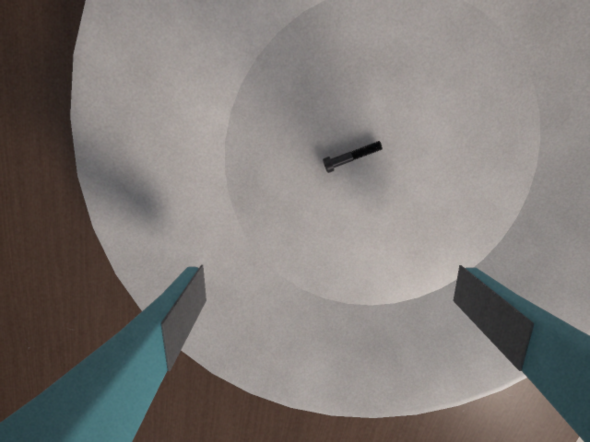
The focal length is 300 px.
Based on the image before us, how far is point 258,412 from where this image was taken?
0.164 metres

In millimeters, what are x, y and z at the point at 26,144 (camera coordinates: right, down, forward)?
(-111, -32, 123)

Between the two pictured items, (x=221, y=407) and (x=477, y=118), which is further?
(x=221, y=407)

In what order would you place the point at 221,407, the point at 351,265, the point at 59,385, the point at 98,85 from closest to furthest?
the point at 59,385 → the point at 98,85 → the point at 351,265 → the point at 221,407

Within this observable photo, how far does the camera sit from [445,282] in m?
0.138

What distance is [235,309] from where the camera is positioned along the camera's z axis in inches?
5.19

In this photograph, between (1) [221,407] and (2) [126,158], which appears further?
(1) [221,407]

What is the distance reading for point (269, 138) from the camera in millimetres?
120

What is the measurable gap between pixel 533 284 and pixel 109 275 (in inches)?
7.52

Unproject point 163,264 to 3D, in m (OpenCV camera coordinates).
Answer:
(-0.053, 0.018, 0.121)

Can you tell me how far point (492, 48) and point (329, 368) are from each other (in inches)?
5.77

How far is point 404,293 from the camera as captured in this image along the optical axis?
0.140 metres

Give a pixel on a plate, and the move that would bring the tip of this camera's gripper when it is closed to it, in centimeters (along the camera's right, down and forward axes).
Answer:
(367, 235), offset (1.9, -1.5, 2.9)

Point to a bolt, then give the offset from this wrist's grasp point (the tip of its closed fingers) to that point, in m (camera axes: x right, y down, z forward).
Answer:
(350, 156), offset (0.009, -0.047, 0.014)

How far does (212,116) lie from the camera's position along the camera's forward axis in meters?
0.115

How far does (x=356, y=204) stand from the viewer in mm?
128

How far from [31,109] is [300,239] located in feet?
0.394

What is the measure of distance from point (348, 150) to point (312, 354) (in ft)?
0.304

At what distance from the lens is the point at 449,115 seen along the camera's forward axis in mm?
118
